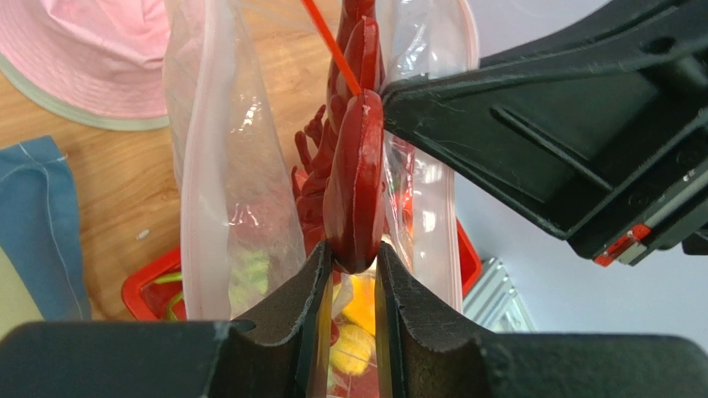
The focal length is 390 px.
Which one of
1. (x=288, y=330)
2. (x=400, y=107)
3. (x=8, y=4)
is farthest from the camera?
(x=8, y=4)

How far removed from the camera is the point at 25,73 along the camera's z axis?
37.5cm

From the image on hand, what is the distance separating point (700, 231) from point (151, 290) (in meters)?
0.451

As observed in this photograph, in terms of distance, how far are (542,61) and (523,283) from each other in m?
0.749

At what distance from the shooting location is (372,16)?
136mm

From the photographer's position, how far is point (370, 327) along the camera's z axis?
1.670ft

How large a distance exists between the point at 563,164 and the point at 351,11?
93mm

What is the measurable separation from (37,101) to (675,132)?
0.511m

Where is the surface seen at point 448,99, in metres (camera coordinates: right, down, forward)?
(0.030, -0.031, 0.120)

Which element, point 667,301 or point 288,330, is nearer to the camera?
point 288,330

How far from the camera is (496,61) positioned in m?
0.126

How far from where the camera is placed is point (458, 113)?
123 mm

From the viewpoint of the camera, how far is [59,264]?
0.317 m

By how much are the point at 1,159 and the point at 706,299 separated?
862 mm

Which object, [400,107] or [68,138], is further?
[68,138]

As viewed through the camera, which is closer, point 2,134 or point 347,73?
point 347,73

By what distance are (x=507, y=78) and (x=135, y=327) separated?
117 mm

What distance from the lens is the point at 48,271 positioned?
294mm

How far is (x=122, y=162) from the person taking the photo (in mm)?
433

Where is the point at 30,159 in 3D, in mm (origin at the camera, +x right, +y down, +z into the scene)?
(-262, -32, 313)

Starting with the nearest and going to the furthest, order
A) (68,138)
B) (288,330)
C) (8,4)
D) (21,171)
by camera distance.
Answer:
(288,330)
(21,171)
(8,4)
(68,138)

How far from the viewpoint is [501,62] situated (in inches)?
4.92

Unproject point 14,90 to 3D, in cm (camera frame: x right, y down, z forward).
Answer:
(-34.2, -10.9, 38.9)
